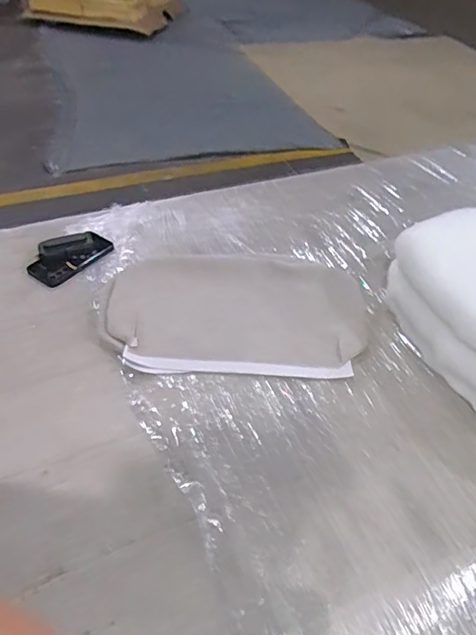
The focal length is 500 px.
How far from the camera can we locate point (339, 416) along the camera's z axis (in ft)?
2.560

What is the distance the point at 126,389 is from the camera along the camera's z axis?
789 mm

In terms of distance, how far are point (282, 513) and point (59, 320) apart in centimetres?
49.6

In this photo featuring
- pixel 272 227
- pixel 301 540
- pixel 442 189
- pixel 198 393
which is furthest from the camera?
pixel 442 189

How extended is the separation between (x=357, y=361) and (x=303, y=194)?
0.532 meters

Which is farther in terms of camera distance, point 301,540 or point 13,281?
point 13,281

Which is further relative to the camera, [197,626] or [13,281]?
[13,281]

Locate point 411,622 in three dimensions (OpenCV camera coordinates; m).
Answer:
(0.205, 0.359, 0.589)

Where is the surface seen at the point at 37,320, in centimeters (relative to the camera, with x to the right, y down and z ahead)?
(-35.1, 0.5, 87.3)

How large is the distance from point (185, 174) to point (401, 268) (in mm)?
2139

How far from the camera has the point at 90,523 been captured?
64.2 cm

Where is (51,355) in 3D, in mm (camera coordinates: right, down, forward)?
(-307, 62, 822)

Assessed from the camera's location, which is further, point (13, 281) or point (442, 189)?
point (442, 189)

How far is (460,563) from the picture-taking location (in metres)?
0.623

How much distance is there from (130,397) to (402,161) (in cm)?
100.9

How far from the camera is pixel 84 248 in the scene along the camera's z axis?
3.293 feet

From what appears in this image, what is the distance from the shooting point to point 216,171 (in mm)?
2793

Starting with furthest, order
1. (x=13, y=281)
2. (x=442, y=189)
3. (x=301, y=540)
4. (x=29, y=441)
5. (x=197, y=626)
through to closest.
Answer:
1. (x=442, y=189)
2. (x=13, y=281)
3. (x=29, y=441)
4. (x=301, y=540)
5. (x=197, y=626)

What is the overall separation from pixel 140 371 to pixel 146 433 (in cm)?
11.6

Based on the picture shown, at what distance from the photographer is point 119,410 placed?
760 millimetres

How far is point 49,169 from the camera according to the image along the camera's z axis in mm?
2634

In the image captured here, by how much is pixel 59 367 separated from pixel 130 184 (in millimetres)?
2076

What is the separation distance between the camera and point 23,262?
98.5 cm
